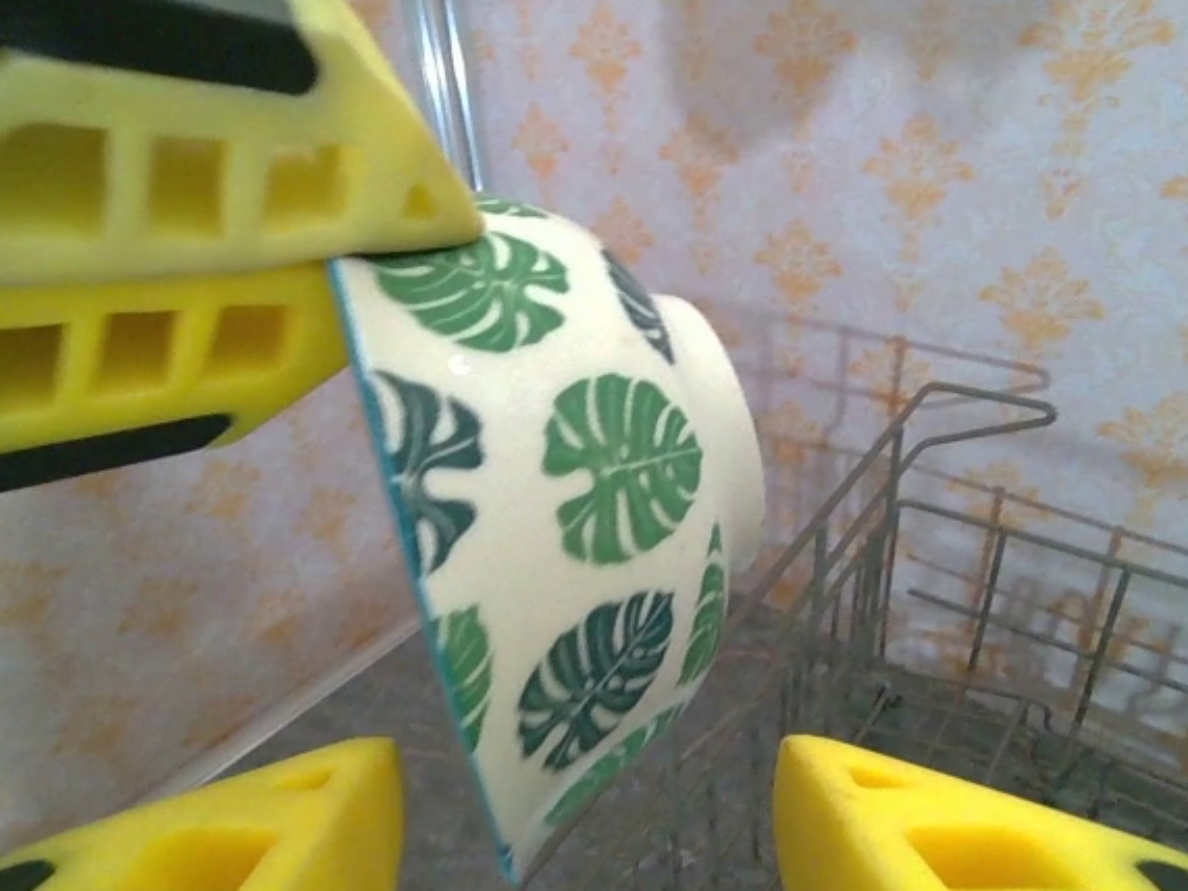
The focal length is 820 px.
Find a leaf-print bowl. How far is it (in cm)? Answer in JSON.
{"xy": [562, 425], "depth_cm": 9.8}
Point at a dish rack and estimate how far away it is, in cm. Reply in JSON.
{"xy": [658, 883], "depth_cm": 47.2}
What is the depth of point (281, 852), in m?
0.07
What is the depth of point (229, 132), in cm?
7.0
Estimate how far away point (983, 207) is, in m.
0.42
